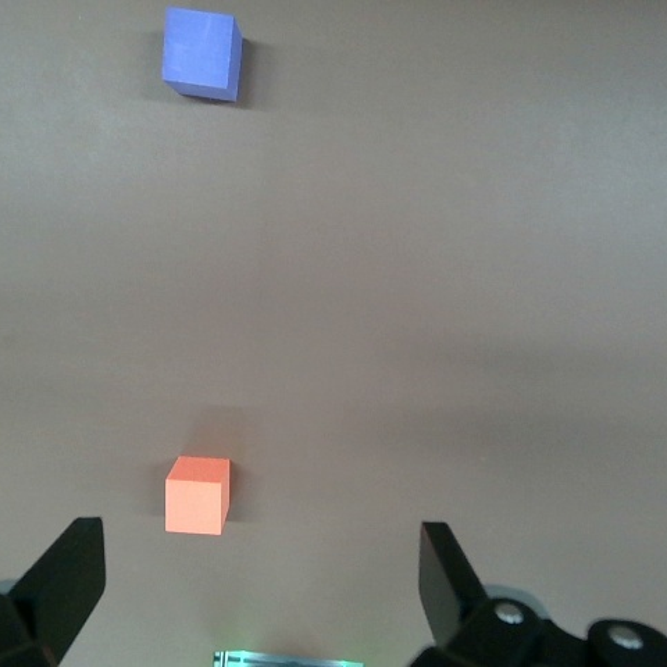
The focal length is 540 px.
Left or right: in which direction does the orange block @ 198,495 need to move to be horizontally centred, with the camera kept still? -> Right
Given the location of the purple block @ 199,53, what camera-frame translation (left/right, up/down, forward/back) would bring the orange block @ 198,495 to it? Answer in centimetres. -> Right by 2.1 cm; up by 42.2 cm; back by 10.5 cm
